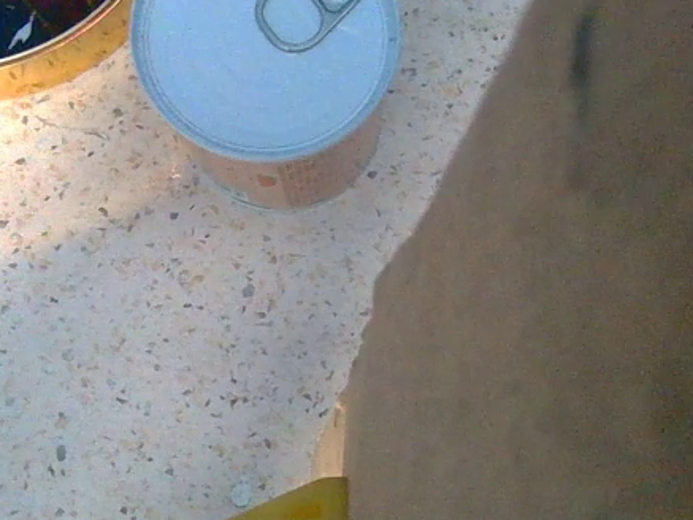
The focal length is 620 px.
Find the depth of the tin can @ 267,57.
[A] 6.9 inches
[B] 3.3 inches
[A]
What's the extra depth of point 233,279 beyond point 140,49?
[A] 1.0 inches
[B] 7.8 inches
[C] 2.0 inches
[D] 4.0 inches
[C]
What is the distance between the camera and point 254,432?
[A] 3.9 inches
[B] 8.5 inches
[B]
